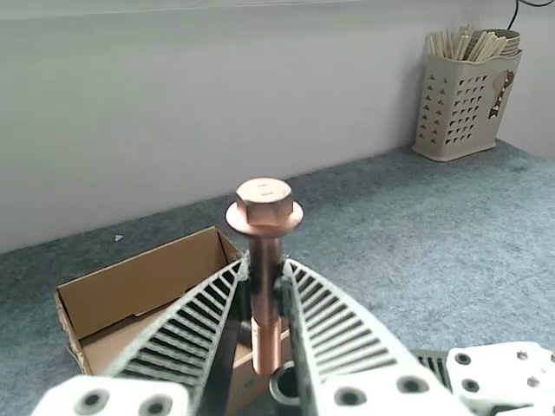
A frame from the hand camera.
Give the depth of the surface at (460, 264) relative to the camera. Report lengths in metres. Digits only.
0.430
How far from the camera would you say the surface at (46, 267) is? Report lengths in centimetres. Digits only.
42.7
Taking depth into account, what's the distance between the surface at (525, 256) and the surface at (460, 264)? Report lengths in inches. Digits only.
3.1
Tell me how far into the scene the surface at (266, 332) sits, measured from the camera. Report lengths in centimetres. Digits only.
12.6
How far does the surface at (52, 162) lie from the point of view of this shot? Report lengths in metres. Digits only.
0.430
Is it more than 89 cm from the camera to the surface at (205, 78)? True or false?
false
